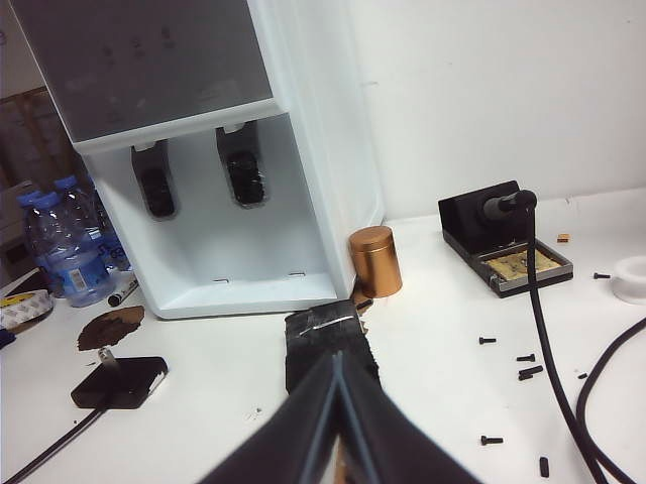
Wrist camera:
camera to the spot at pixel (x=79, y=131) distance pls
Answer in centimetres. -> The camera is 44.0 cm from the spot at pixel (x=79, y=131).
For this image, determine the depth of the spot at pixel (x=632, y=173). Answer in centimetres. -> The depth is 57.7 cm.
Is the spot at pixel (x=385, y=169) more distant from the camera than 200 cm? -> No.
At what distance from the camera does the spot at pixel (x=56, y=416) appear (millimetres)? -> 424 mm, roughly.
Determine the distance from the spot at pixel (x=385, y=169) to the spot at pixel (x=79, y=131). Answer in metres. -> Around 0.380 m.
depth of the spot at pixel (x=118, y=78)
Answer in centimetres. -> Looks like 40.1 cm.
